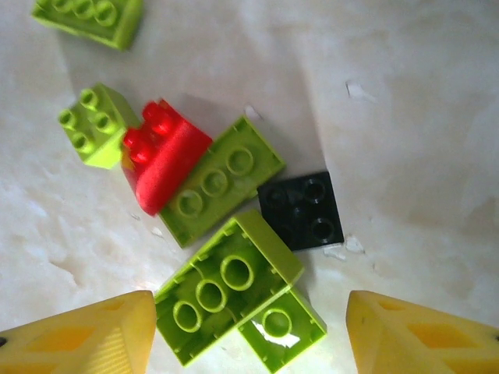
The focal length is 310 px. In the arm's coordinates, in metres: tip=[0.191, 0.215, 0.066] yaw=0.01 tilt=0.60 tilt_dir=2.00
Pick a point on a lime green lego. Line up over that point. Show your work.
Lime green lego: pixel (106, 21)
Going straight down, the gripper lands at: (264, 292)
Gap right in the picture: about -0.092 m
Gap up in the picture: about 0.135 m
Picture right, in the arm's axes = (cos(yaw), sin(yaw)) = (cos(0.01), sin(0.01)) = (1.000, 0.010)
Picture up, in the arm's axes = (-sin(yaw), cos(yaw)) = (-0.010, 1.000)
Move = gap right * picture right + gap up * picture up = -0.092 * (1.000, 0.010) + 0.135 * (-0.010, 1.000) = (-0.093, 0.134) m
Target = tip + move = (0.191, 0.215) + (-0.093, 0.134) = (0.098, 0.349) m
Distance to move = sqrt((-0.093)^2 + 0.134^2) = 0.163 m
Lined up before the move (within 0.02 m)? 0.163 >= 0.02, so no
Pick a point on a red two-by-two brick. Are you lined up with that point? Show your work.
Red two-by-two brick: pixel (164, 149)
Going straight down, the gripper lands at: (264, 292)
Gap right in the picture: about -0.046 m
Gap up in the picture: about 0.057 m
Picture right, in the arm's axes = (cos(yaw), sin(yaw)) = (cos(0.01), sin(0.01)) = (1.000, 0.010)
Picture up, in the arm's axes = (-sin(yaw), cos(yaw)) = (-0.010, 1.000)
Move = gap right * picture right + gap up * picture up = -0.046 * (1.000, 0.010) + 0.057 * (-0.010, 1.000) = (-0.047, 0.057) m
Target = tip + move = (0.191, 0.215) + (-0.047, 0.057) = (0.144, 0.272) m
Distance to move = sqrt((-0.047)^2 + 0.057^2) = 0.074 m
Lined up (within 0.02 m)? 0.074 >= 0.02, so no
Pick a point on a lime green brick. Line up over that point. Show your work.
Lime green brick: pixel (96, 124)
Going straight down, the gripper lands at: (264, 292)
Gap right in the picture: about -0.087 m
Gap up in the picture: about 0.074 m
Picture right, in the arm's axes = (cos(yaw), sin(yaw)) = (cos(0.01), sin(0.01)) = (1.000, 0.010)
Picture up, in the arm's axes = (-sin(yaw), cos(yaw)) = (-0.010, 1.000)
Move = gap right * picture right + gap up * picture up = -0.087 * (1.000, 0.010) + 0.074 * (-0.010, 1.000) = (-0.088, 0.073) m
Target = tip + move = (0.191, 0.215) + (-0.088, 0.073) = (0.103, 0.288) m
Distance to move = sqrt((-0.088)^2 + 0.073^2) = 0.114 m
Lined up before the move (within 0.02 m)? 0.114 >= 0.02, so no
